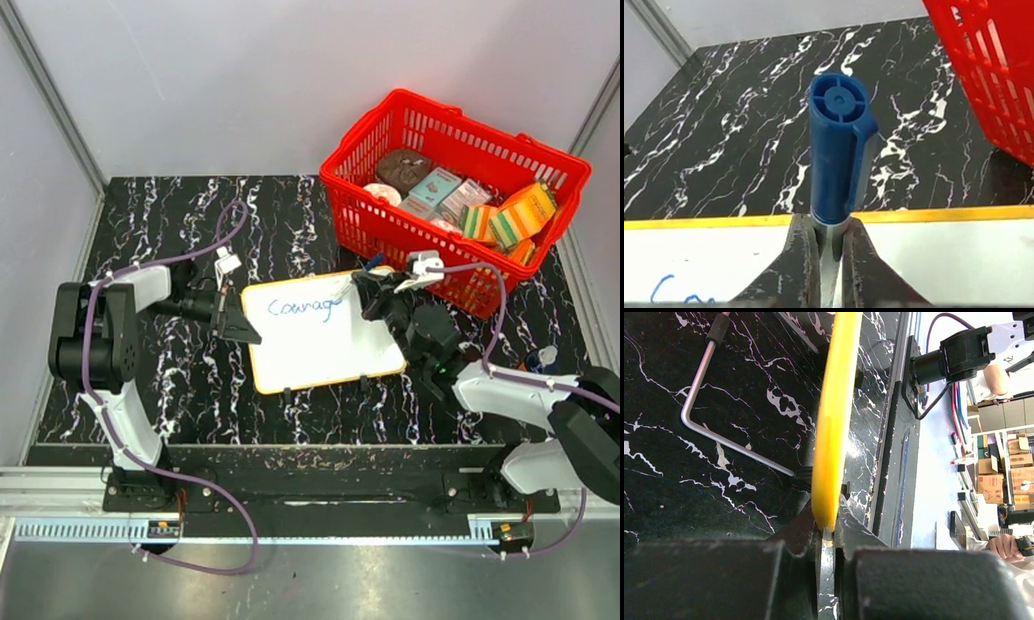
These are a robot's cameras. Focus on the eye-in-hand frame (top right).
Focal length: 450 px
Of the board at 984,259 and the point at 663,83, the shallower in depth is the board at 984,259.
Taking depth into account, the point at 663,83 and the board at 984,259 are 0.773 m apart.
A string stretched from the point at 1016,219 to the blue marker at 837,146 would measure 0.122 m.
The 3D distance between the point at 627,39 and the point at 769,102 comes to 0.340 m.
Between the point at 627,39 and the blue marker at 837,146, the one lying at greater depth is the point at 627,39.
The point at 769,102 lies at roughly 0.620 m from the camera.
